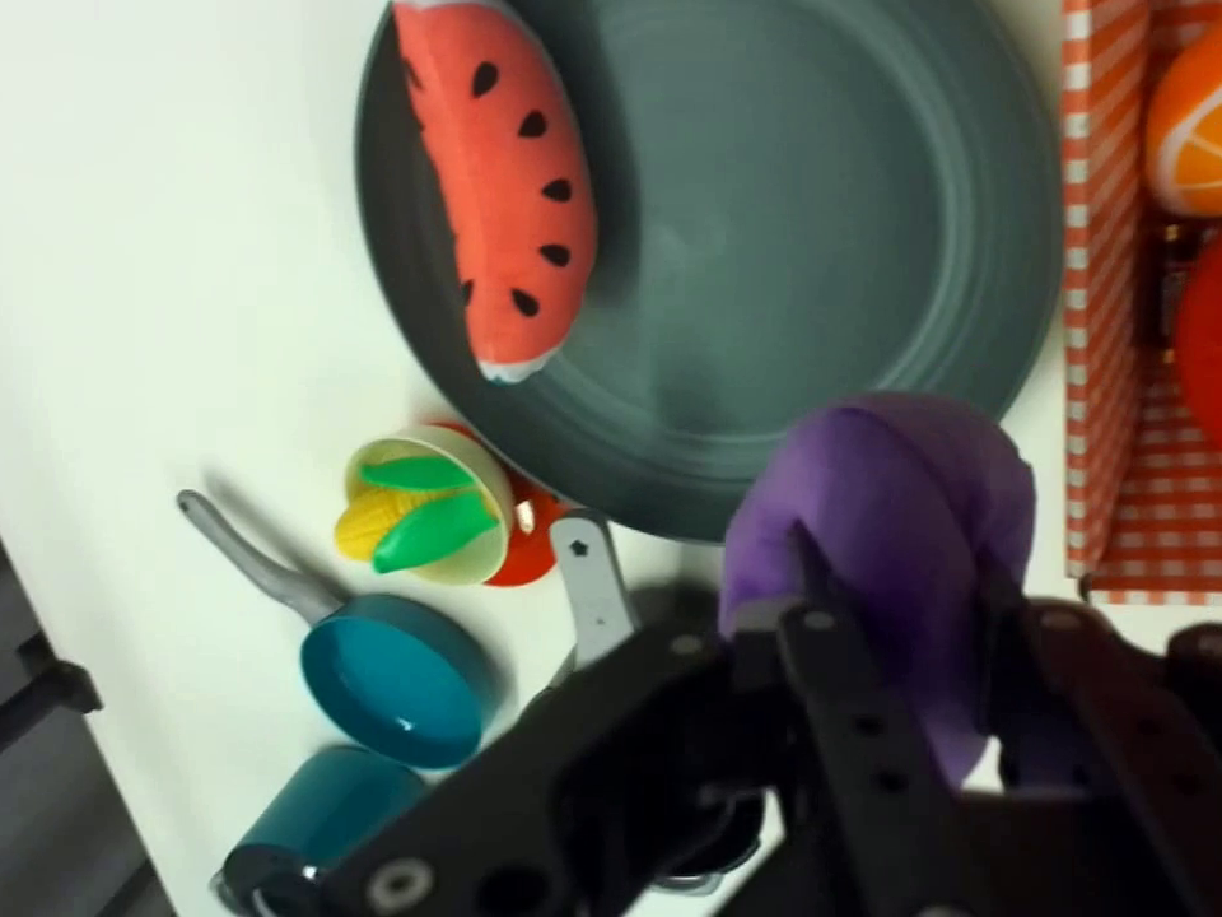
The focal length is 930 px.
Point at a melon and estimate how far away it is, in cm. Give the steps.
Pixel: (516, 192)
Endpoints: (442, 194), (585, 159)
Apparent size = sqrt((585 - 442)**2 + (194 - 159)**2) = 147 px
True size ~ 5.0 cm
Depth = focal length * true size / apparent size = 930 * 5.0 / 147 = 31.6 cm
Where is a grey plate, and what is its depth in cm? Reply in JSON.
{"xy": [768, 231], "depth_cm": 34.8}
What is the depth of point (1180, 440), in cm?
30.3
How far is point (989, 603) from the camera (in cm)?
13.7
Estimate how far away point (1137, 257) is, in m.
0.279
